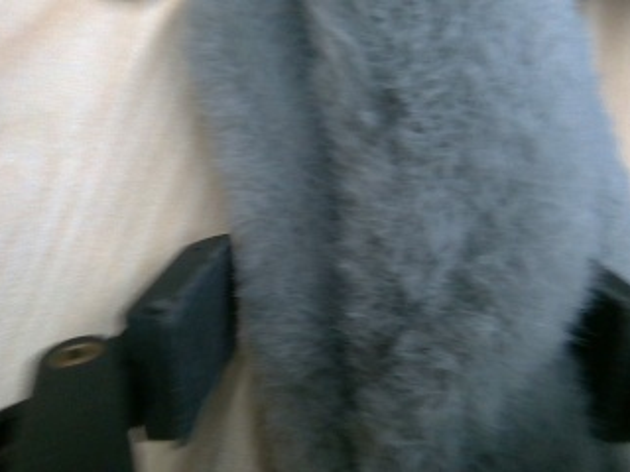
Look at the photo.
**In this picture, how far from the camera is the surface at x=532, y=337? In inches, please.**
around 3.0 in

**closest to cam between the mitten at x=412, y=197 and the surface at x=44, y=258?**
the mitten at x=412, y=197

**Depth estimate for the surface at x=107, y=176, please. In inches, please.**
around 4.3 in

**What's the depth to the surface at x=485, y=433? In inches, please.**
around 2.9 in

**Find the distance between the surface at x=428, y=388 and the camera. In inches, please.**
around 2.8 in

